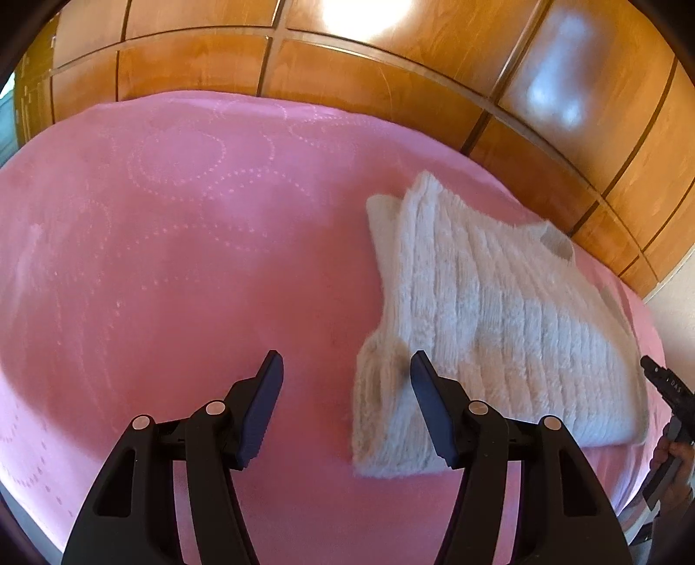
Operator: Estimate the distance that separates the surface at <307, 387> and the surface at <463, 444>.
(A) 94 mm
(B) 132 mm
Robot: (A)
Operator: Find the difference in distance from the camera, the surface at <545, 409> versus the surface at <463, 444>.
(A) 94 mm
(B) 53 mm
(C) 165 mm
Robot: (B)
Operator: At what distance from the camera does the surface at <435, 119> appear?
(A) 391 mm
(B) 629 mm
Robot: (A)
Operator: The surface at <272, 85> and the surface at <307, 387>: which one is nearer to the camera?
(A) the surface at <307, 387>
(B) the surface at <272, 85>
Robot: (A)
